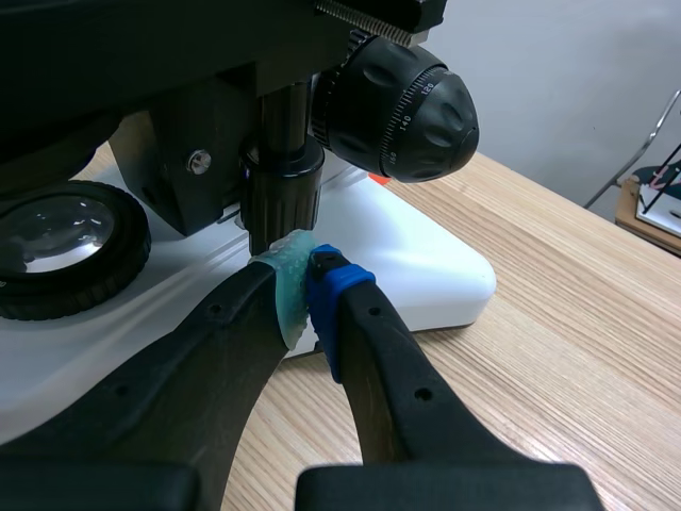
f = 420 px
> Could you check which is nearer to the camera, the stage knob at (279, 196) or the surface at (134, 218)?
stage knob at (279, 196)
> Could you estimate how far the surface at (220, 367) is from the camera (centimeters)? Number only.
8.4
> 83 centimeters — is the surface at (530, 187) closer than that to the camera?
Yes
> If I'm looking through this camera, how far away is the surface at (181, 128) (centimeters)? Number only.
14.3
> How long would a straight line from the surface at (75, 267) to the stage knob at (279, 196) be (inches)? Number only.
3.2
